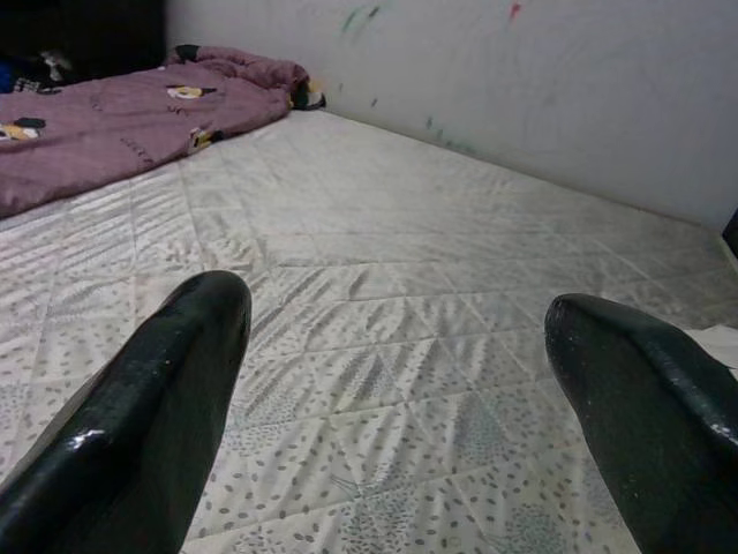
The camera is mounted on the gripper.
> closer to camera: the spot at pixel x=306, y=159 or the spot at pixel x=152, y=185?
the spot at pixel x=152, y=185
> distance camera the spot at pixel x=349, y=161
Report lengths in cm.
~115.6 centimeters
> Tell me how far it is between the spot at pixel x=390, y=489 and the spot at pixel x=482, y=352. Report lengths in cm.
~25.9 centimeters
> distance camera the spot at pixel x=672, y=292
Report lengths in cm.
~90.0 centimeters
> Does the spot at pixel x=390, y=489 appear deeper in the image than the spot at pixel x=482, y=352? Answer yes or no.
no
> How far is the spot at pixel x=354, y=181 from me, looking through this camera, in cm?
~105.7 centimeters
